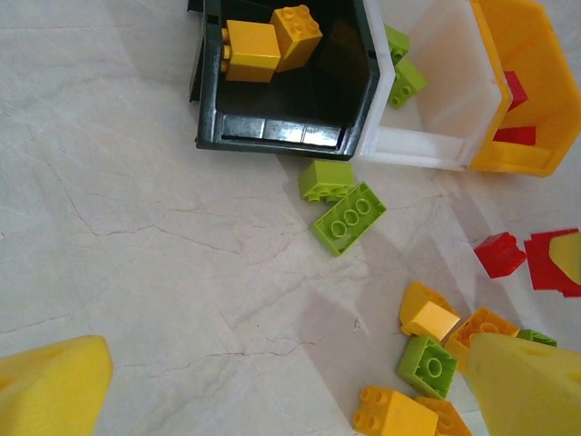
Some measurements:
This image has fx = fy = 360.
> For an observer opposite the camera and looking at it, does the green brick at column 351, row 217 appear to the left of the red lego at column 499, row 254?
No.
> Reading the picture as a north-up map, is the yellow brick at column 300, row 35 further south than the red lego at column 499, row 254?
No.
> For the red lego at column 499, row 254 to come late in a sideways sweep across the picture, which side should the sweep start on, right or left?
Left.
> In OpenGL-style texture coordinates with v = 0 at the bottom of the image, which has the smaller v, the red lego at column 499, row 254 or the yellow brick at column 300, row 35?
The red lego.
